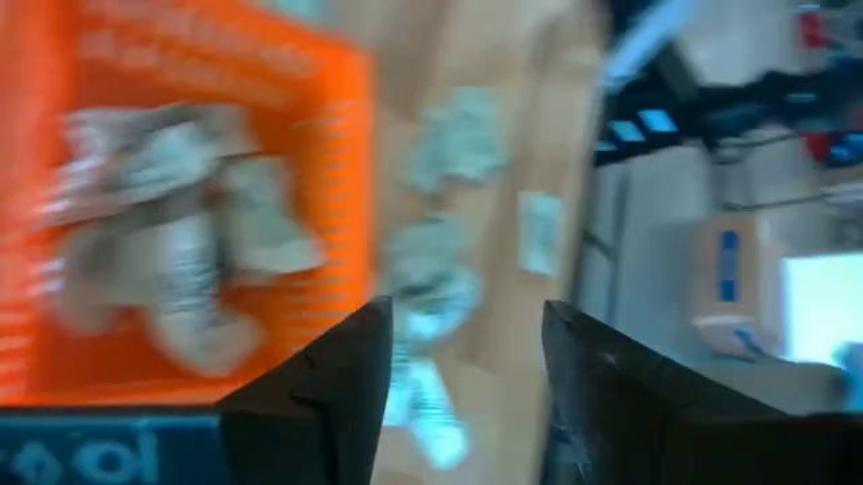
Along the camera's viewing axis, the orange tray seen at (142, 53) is 168 millimeters out.
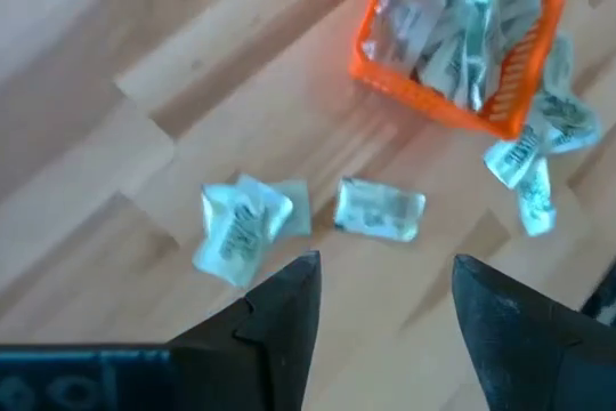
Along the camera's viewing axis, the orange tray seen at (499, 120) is 233 millimeters out.
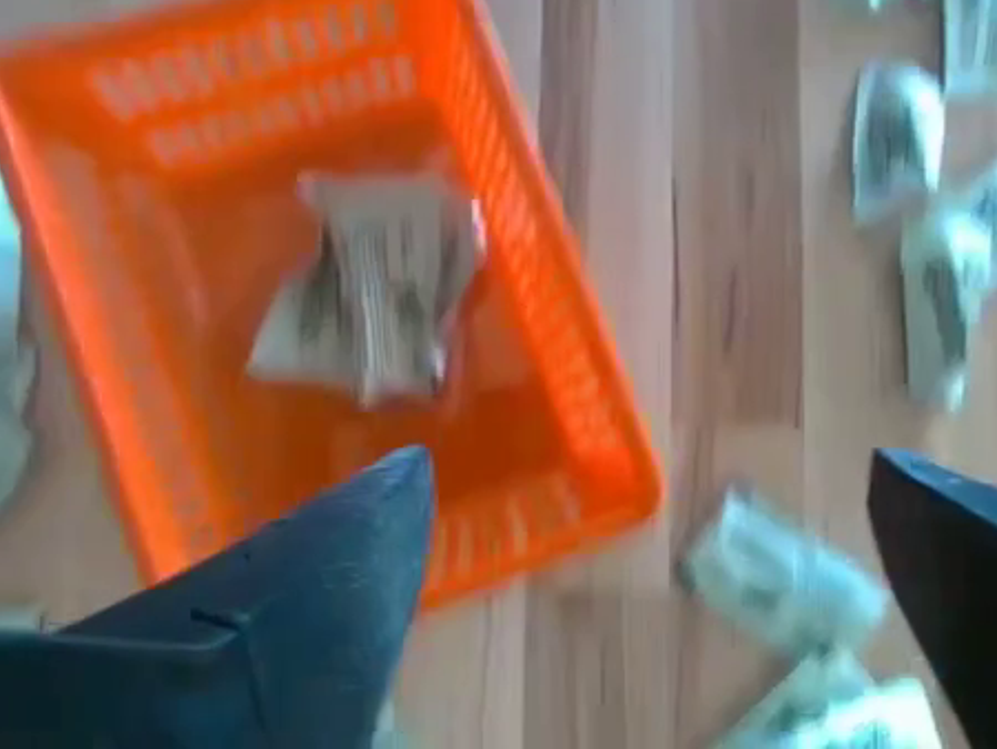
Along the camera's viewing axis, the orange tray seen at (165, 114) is 191 millimeters out.
